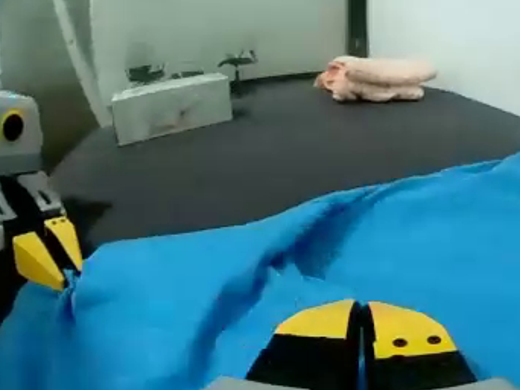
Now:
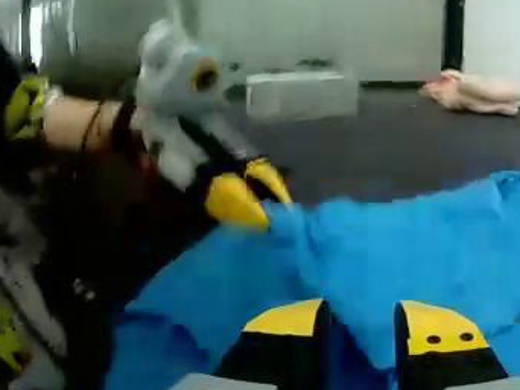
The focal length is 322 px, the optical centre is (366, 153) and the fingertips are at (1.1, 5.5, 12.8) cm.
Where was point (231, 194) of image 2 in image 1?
[28, 254]
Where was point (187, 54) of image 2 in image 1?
out of view
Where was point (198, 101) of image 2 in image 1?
[7, 153]
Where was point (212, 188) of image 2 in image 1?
[14, 248]
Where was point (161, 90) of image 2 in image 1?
out of view
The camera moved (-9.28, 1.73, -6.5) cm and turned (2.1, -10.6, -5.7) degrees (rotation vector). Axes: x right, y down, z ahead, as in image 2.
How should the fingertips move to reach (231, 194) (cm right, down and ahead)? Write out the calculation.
In image 1: (28, 254)
Lens distortion: too large to triangulate
Estimated depth ~ 21.4 cm
Right of the camera ~ -9.6 cm
Down from the camera ~ 2.9 cm
Offset = (right, down, depth) - fingertips = (-9.6, 2.9, 21.4) - (1.1, 5.5, 12.8) = (-10.7, -2.6, 8.6) cm
If I closed now, would that point be between the fingertips? no
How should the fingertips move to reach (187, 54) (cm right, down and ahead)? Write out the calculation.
In image 1: out of view, so can't triangulate
Estimated depth ~ 22.7 cm
Right of the camera ~ -14.7 cm
Down from the camera ~ -8.2 cm
Offset = (right, down, depth) - fingertips = (-14.7, -8.2, 22.7) - (1.1, 5.5, 12.8) = (-15.8, -13.7, 9.9) cm
If I closed now, would that point be between the fingertips? no
